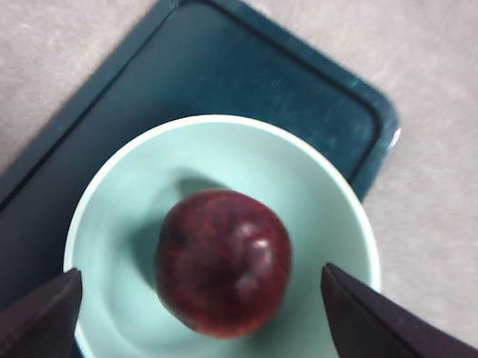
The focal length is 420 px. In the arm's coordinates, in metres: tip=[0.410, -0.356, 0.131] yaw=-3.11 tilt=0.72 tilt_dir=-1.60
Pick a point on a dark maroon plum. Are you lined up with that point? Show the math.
Dark maroon plum: at (223, 262)
Spot straight below the gripper: (200, 291)
Gap right in the picture ≈ 0.009 m
Gap up in the picture ≈ 0.011 m
Picture right, in the arm's axes = (cos(yaw), sin(yaw)) = (cos(-3.11), sin(-3.11)) = (-1.000, -0.032)
Picture up, in the arm's axes = (-sin(yaw), cos(yaw)) = (0.032, -1.000)
Move = gap right · picture right + gap up · picture up = 0.009 · (-1.000, -0.032) + 0.011 · (0.032, -1.000) = (-0.009, -0.011) m
New position = tip + move = (0.410, -0.356) + (-0.009, -0.011) = (0.401, -0.367) m
Distance to move = √((-0.009)² + (-0.011)²) = 0.014 m
Lined up (within 0.02 m)? 0.014 < 0.02, so yes
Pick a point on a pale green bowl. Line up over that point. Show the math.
Pale green bowl: at (132, 185)
Spot straight below the gripper: (200, 291)
Gap right in the picture ≈ -0.030 m
Gap up in the picture ≈ 0.048 m
Picture right, in the arm's axes = (cos(yaw), sin(yaw)) = (cos(-3.11), sin(-3.11)) = (-1.000, -0.032)
Picture up, in the arm's axes = (-sin(yaw), cos(yaw)) = (0.032, -1.000)
Move = gap right · picture right + gap up · picture up = -0.030 · (-1.000, -0.032) + 0.048 · (0.032, -1.000) = (0.032, -0.047) m
New position = tip + move = (0.410, -0.356) + (0.032, -0.047) = (0.442, -0.403) m
Distance to move = √(0.032² + (-0.047)²) = 0.057 m
Lined up to begin with (within 0.02 m)? 0.057 ≥ 0.02, so no
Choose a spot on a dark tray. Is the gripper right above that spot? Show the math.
Dark tray: at (251, 65)
Spot straight below the gripper: (200, 291)
Gap right in the picture ≈ 0.034 m
Gap up in the picture ≈ 0.138 m
Picture right, in the arm's axes = (cos(yaw), sin(yaw)) = (cos(-3.11), sin(-3.11)) = (-1.000, -0.032)
Picture up, in the arm's axes = (-sin(yaw), cos(yaw)) = (0.032, -1.000)
Move = gap right · picture right + gap up · picture up = 0.034 · (-1.000, -0.032) + 0.138 · (0.032, -1.000) = (-0.030, -0.139) m
New position = tip + move = (0.410, -0.356) + (-0.030, -0.139) = (0.380, -0.495) m
Distance to move = √((-0.030)² + (-0.139)²) = 0.142 m
Lined up (within 0.02 m)? 0.142 ≥ 0.02, so no
